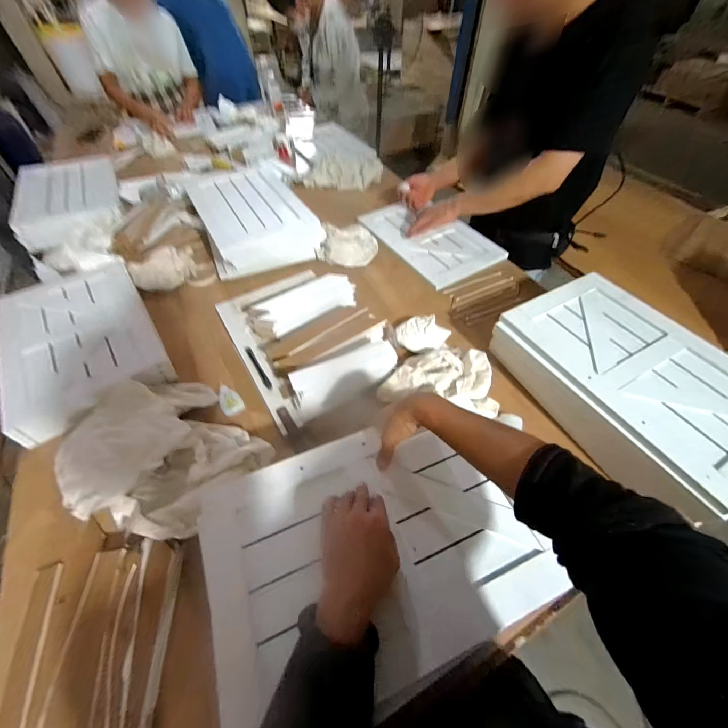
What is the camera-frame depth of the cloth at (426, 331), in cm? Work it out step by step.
Edges: (394, 334), (451, 334)
Real size across the line of sight: about 13.1 cm
Size in the image = 451 - 394 = 57 px
Focal length: about 310 px
Distance = focal length * real size / size in the image = 310 * 13.1 / 57 = 71.2 cm
